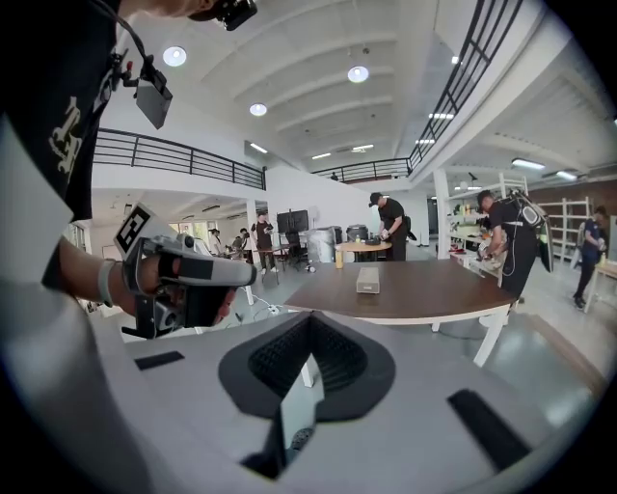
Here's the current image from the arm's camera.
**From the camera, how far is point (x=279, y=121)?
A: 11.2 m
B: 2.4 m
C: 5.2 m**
C

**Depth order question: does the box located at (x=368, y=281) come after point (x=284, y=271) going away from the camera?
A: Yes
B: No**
B

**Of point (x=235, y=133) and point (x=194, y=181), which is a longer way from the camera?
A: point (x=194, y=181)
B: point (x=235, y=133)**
B

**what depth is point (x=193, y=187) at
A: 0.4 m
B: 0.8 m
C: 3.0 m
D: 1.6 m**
C

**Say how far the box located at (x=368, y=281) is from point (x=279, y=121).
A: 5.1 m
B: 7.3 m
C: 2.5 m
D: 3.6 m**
B

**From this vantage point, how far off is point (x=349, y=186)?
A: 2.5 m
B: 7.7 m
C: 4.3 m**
C

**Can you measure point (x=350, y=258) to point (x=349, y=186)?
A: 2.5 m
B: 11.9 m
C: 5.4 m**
A

